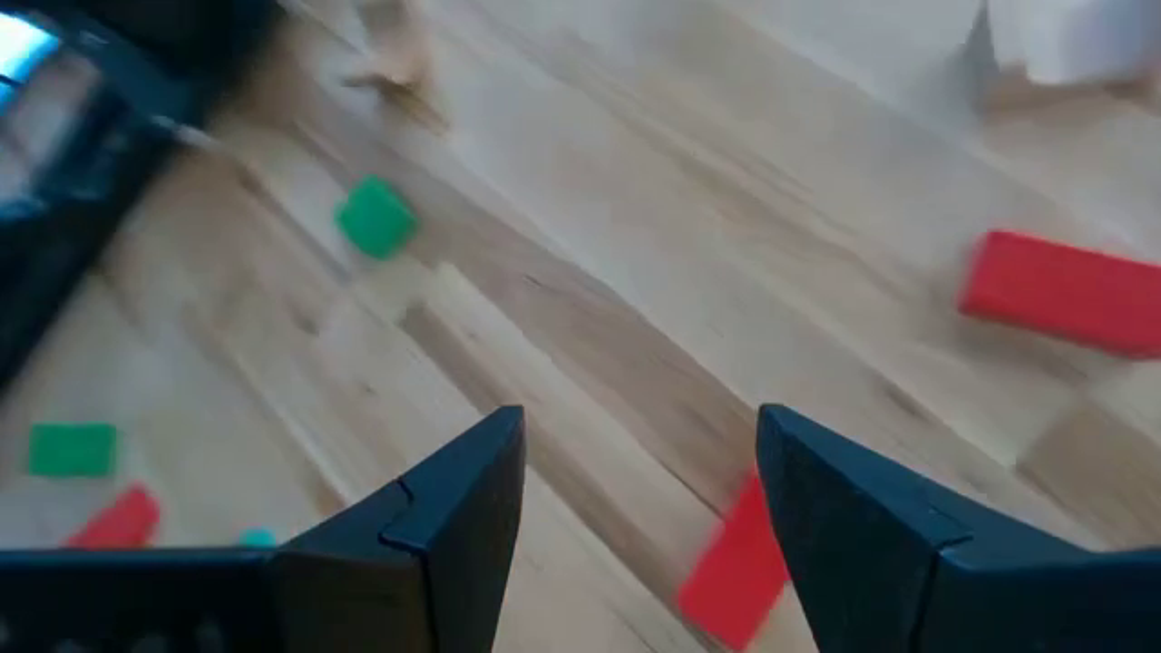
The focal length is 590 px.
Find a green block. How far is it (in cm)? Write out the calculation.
Pixel: (376, 220)
Edges: (349, 194), (400, 245)
Apparent size = sqrt((400 - 349)^2 + (245 - 194)^2) = 72 px
Physical size ≈ 3.7 cm
Depth = focal length * physical size / apparent size = 590 * 3.7 / 72 = 30.3 cm
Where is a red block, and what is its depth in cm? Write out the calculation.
Pixel: (1058, 289)
Edges: (1058, 333), (1078, 249)
Apparent size = sqrt((1078 - 1058)^2 + (333 - 249)^2) = 86 px
Physical size ≈ 3.1 cm
Depth = focal length * physical size / apparent size = 590 * 3.1 / 86 = 21.3 cm
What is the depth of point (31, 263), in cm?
39.8
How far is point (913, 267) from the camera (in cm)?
23.7
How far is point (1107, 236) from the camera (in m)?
0.217
